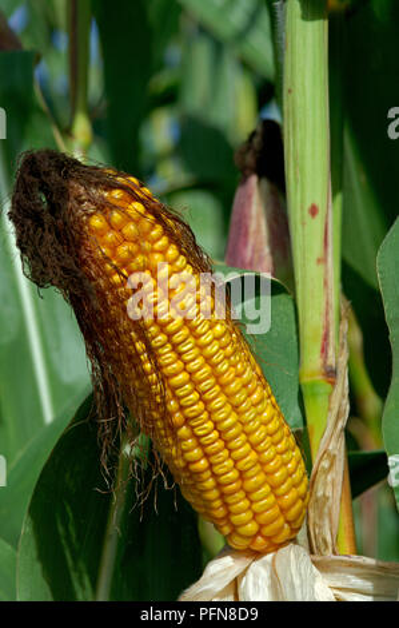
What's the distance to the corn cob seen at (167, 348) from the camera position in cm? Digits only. 48.1
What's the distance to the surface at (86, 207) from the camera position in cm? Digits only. 46.8
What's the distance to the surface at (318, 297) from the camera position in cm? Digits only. 54.9
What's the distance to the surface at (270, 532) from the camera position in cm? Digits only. 50.6
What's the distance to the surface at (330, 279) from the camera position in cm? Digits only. 55.1
